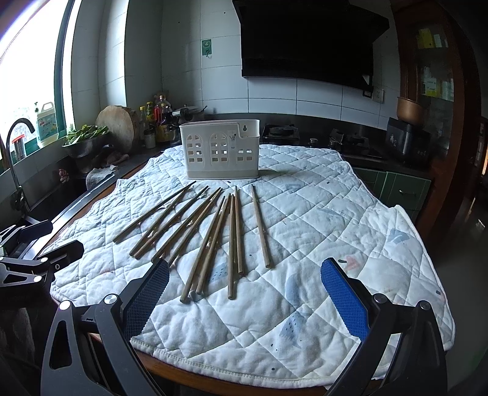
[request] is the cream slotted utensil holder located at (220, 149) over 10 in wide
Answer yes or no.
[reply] no
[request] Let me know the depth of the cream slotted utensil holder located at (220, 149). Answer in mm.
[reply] ~427 mm
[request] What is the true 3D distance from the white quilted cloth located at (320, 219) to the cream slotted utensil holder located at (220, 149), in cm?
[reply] ~27.3 cm
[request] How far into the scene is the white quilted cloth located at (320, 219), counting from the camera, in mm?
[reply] ~318 mm
